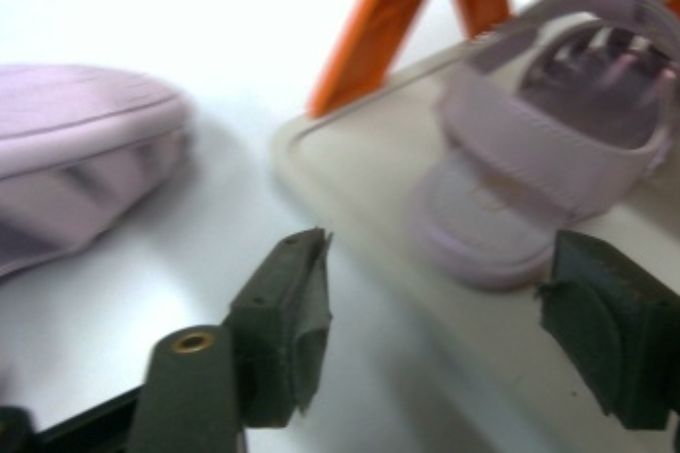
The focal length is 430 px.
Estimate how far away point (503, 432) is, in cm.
12.5
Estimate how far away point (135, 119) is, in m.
0.131
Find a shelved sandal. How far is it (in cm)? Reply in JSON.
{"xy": [558, 142], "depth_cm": 10.8}
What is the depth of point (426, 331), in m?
0.141
